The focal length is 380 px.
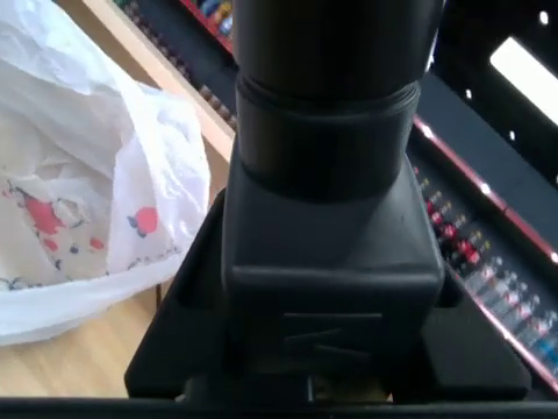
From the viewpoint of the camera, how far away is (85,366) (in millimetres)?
284

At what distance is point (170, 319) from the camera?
7.7 cm

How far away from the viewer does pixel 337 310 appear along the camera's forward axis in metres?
0.06

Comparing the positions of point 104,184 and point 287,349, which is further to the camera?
point 104,184

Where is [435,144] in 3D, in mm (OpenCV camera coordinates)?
(857, -353, 2098)

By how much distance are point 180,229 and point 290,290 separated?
254 mm

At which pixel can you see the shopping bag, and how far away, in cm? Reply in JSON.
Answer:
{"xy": [23, 221], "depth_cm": 33.4}

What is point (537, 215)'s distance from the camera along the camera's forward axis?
2.24 meters

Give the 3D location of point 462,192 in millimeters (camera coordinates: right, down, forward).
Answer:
(1030, -94, 2150)

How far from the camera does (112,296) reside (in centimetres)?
24.1

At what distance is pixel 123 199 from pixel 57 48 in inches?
6.16

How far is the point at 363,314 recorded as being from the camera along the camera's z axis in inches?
2.53

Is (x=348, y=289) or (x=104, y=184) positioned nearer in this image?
(x=348, y=289)

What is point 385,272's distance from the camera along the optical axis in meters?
0.06

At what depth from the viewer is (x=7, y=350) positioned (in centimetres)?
24.4

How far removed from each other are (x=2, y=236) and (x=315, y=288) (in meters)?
0.34

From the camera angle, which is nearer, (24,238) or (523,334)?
(24,238)

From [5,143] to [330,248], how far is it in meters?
0.44
